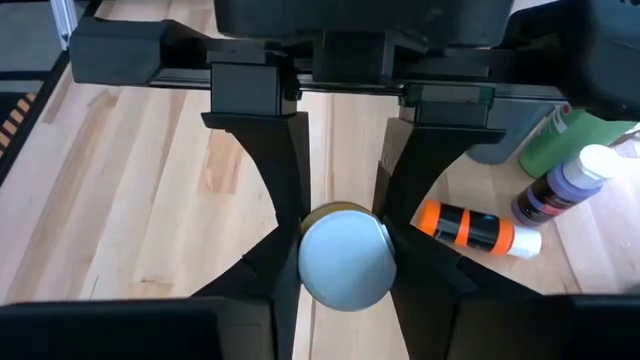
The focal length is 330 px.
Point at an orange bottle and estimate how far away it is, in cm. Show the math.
Position in the image: (470, 229)
Endpoints: (420, 217), (539, 246)
Size in pixels = √((539 − 420)² + (246 − 217)²) = 122 px
True size ≈ 10.0 cm
Distance from the camera = focal length × true size ÷ size in pixels = 330 × 10.0 ÷ 122 = 27.0 cm
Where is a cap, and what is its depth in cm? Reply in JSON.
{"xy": [345, 261], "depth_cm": 8.6}
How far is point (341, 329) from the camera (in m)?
0.28
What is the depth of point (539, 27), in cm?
9.9
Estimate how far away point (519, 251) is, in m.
0.27
